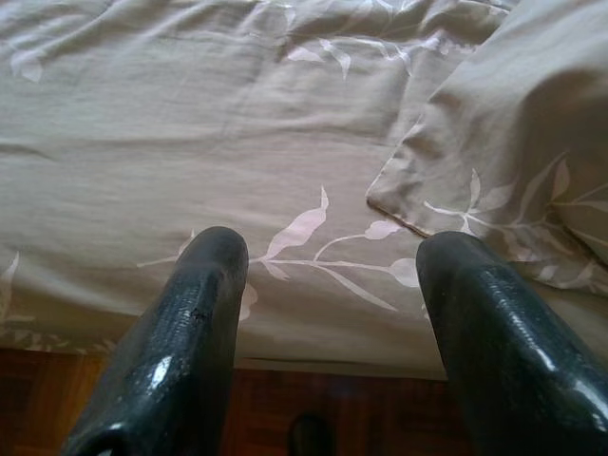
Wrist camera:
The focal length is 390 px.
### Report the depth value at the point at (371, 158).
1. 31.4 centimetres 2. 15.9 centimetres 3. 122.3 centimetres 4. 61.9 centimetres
1.

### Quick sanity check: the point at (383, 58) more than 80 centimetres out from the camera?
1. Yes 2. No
2.

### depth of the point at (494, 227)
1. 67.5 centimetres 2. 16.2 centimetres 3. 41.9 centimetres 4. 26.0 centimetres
4.

